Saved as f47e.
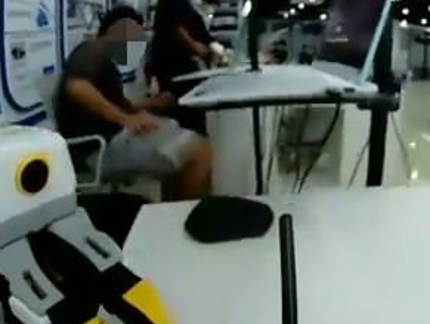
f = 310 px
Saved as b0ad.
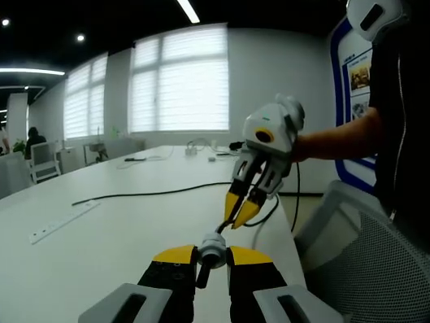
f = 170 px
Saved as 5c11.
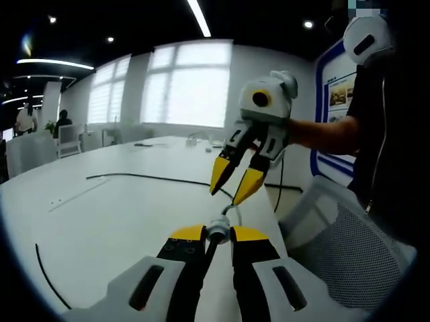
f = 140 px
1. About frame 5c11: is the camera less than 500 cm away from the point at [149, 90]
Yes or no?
Yes.
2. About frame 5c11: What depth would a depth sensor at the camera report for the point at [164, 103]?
Approximately 243.5 cm.
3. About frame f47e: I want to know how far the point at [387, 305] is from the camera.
Approximately 21.3 cm.
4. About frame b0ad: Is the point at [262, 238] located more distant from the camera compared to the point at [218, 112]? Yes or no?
No.
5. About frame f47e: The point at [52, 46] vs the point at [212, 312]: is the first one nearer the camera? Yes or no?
No.
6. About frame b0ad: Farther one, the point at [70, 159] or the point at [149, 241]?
The point at [70, 159].
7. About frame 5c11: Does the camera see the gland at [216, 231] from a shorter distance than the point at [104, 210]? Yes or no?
Yes.
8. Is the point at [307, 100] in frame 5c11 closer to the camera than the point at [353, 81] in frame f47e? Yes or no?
No.
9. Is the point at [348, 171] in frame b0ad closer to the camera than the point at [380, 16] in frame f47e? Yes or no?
No.
